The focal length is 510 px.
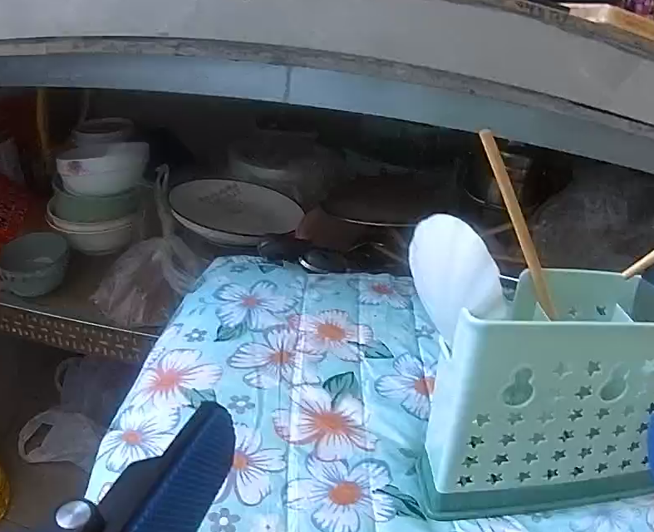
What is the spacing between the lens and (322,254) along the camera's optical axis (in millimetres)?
517

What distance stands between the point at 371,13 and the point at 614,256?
1.568ft

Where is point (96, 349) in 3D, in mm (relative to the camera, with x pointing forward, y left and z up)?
(614, 304, -105)

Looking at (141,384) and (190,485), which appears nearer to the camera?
(190,485)

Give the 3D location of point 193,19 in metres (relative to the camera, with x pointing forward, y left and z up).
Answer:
(0.339, 0.106, 0.179)

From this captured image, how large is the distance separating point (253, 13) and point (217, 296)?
0.24m

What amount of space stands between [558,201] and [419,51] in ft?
1.22

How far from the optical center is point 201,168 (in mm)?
883

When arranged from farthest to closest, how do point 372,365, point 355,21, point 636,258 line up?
point 636,258 > point 372,365 > point 355,21

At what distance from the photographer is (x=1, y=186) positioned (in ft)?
2.30

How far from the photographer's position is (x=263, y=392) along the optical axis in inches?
13.62

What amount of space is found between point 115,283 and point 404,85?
0.44 m

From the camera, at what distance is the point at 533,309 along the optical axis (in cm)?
28.1

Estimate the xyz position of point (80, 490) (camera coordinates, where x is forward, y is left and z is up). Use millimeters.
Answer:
(747, 443, -371)

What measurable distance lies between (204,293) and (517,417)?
0.30 m

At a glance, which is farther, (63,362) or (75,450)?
(63,362)

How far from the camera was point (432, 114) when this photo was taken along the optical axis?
40.1 cm

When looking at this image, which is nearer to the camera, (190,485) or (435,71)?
(190,485)

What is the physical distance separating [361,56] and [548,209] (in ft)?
1.26

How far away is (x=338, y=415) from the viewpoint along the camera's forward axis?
0.34m

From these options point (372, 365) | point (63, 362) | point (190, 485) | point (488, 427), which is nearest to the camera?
point (190, 485)

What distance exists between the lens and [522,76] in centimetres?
33.2

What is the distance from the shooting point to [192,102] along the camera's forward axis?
3.128 ft
